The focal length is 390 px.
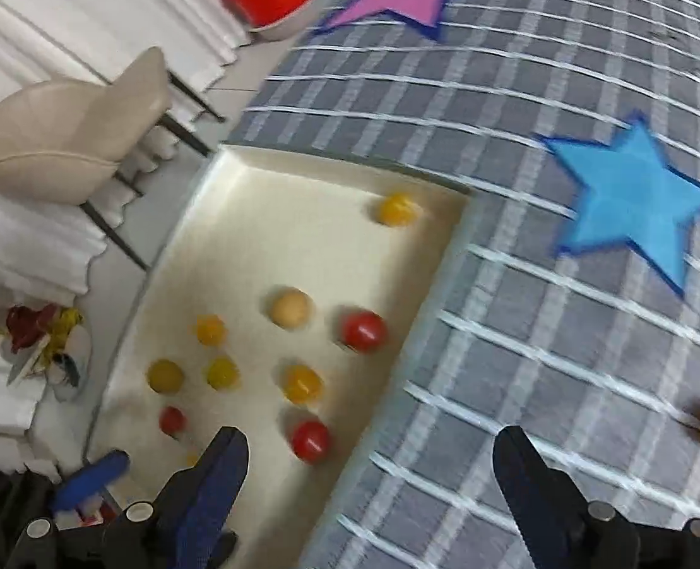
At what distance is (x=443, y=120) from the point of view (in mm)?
251

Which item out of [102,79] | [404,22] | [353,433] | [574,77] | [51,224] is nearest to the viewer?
[353,433]

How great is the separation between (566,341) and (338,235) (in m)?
0.150

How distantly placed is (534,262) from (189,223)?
0.245m

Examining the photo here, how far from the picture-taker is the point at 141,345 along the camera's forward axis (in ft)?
0.909

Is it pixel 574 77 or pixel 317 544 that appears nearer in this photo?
pixel 317 544

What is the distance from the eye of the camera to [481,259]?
0.684 ft

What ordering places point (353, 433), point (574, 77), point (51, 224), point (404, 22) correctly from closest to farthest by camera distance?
point (353, 433), point (574, 77), point (404, 22), point (51, 224)

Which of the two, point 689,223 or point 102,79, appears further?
point 102,79

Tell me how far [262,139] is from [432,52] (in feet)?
0.530

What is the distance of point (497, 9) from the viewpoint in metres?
0.275

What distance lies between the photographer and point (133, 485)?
25.1 centimetres

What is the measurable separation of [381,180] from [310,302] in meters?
0.086

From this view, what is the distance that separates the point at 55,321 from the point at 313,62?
1499 mm

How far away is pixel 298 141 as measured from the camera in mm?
298

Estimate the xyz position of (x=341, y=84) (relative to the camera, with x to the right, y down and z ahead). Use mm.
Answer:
(-9, -173, 304)

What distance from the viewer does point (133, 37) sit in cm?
105.2

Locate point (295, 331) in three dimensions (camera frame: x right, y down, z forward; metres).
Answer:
(-0.033, 0.029, 0.235)

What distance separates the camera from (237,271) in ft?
0.890

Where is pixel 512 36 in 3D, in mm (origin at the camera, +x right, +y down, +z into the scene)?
(130, -213, 256)

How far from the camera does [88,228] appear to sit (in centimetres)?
130.8

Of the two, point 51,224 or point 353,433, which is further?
point 51,224

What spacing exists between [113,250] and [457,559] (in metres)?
1.589
